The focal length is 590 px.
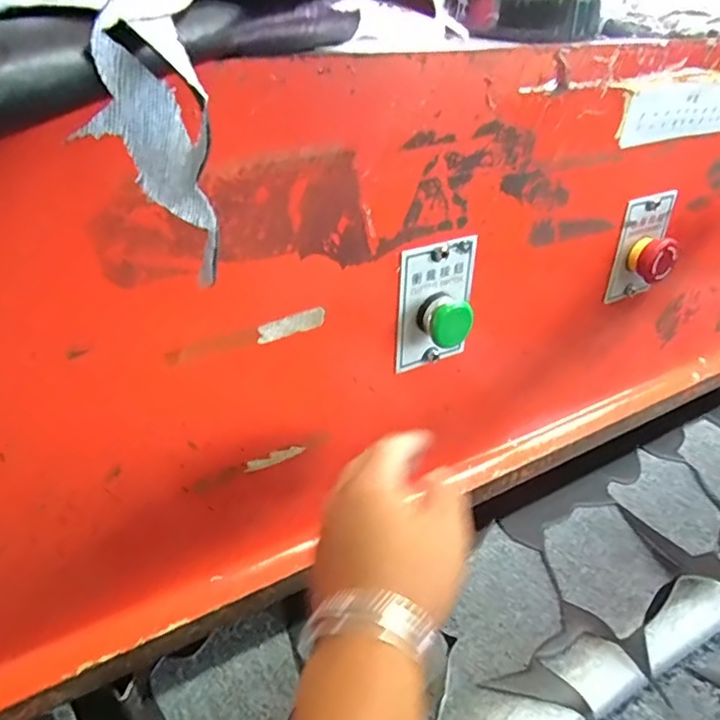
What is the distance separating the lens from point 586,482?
601 mm

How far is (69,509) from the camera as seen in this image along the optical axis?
12.88 inches

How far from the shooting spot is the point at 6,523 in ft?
1.01

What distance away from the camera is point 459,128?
1.114ft

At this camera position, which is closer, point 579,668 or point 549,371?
point 579,668

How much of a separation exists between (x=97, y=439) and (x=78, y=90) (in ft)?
0.61

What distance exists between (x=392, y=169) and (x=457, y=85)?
58 millimetres

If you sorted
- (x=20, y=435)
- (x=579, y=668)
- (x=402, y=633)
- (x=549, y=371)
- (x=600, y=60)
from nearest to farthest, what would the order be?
(x=402, y=633), (x=20, y=435), (x=600, y=60), (x=579, y=668), (x=549, y=371)

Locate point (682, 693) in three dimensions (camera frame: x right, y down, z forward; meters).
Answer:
(0.250, 0.259, 0.454)

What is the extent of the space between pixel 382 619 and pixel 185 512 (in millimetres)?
203

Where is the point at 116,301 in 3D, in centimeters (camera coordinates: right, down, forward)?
(-11.8, -2.8, 28.4)

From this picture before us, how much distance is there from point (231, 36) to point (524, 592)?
0.45 m

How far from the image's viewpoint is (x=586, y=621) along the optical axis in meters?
0.46

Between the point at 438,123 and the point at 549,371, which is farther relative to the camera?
the point at 549,371

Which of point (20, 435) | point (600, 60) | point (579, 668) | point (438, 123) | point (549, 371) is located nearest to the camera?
point (20, 435)

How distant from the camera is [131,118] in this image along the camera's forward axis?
0.20 meters

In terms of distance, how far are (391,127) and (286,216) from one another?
7.6 centimetres

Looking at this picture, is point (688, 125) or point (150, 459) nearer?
point (150, 459)

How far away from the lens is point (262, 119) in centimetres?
27.7

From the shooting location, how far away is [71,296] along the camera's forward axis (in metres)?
0.27

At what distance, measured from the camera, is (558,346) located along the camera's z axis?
0.73 meters

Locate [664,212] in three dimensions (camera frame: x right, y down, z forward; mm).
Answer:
(254, -123, 489)

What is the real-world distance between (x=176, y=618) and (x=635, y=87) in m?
0.47
